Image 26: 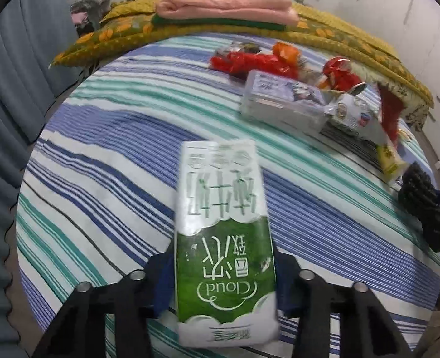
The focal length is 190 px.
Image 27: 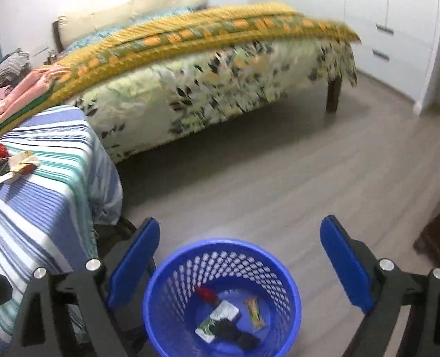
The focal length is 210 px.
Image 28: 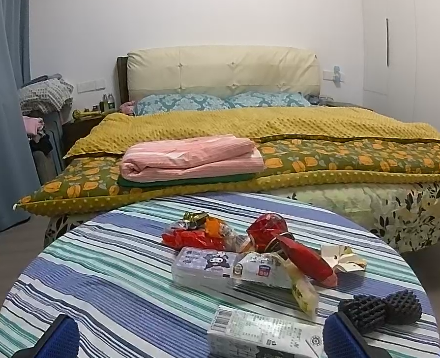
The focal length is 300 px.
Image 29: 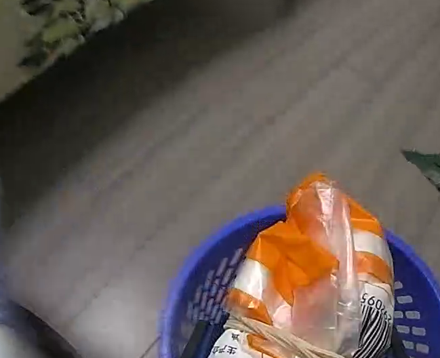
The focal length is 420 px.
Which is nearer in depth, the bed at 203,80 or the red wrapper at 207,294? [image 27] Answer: The red wrapper is nearer the lens.
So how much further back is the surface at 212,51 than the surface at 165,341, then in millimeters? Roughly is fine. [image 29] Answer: Roughly 622 mm farther from the camera.
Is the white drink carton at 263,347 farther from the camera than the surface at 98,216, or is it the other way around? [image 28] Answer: I think the surface at 98,216.
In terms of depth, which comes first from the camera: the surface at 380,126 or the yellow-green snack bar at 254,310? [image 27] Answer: The nearer one is the yellow-green snack bar at 254,310.
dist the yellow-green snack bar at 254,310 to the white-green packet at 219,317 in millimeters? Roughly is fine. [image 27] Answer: Close to 92 mm.
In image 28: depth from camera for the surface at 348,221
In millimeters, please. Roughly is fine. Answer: The surface at 348,221 sits about 600 mm away.
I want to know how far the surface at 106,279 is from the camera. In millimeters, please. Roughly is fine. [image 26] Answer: It's roughly 105 mm from the lens.
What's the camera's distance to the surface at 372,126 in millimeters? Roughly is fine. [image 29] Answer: I'd say 809 mm.
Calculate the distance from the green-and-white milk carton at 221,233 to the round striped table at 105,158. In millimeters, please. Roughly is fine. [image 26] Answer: Approximately 136 mm.
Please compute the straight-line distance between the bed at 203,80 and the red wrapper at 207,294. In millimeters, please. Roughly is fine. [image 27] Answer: I get 606 mm.
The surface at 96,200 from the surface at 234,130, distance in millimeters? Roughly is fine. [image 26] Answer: About 142 mm.
